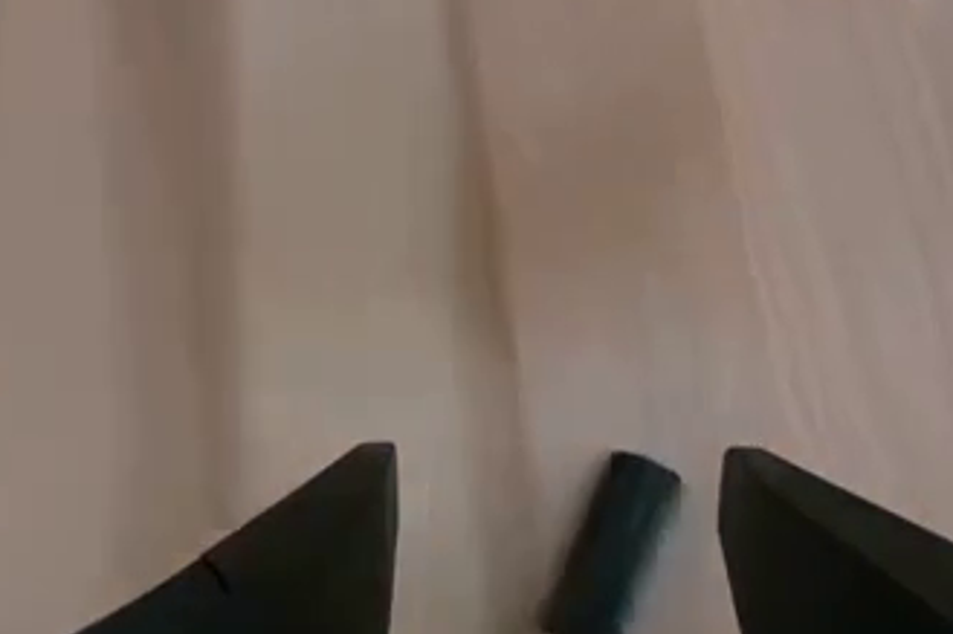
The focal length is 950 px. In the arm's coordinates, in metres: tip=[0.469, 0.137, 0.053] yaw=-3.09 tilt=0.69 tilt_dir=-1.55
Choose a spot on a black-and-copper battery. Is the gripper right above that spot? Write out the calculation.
Black-and-copper battery: pixel (583, 615)
Spot straight below the gripper: (528, 524)
Gap right in the image ≈ 0.007 m
Gap up in the image ≈ -0.014 m
Image right, in the arm's axes = (cos(yaw), sin(yaw)) = (cos(-3.09), sin(-3.09)) = (-0.999, -0.052)
Image up, in the arm's axes = (-sin(yaw), cos(yaw)) = (0.052, -0.999)
Move = gap right * image right + gap up * image up = 0.007 * (-0.999, -0.052) + (-0.014) * (0.052, -0.999) = (-0.008, 0.014) m
New position = tip + move = (0.469, 0.137) + (-0.008, 0.014) = (0.461, 0.151) m
Distance to move = sqrt((-0.008)^2 + 0.014^2) = 0.016 m
Lined up (within 0.02 m)? 0.016 < 0.02, so yes
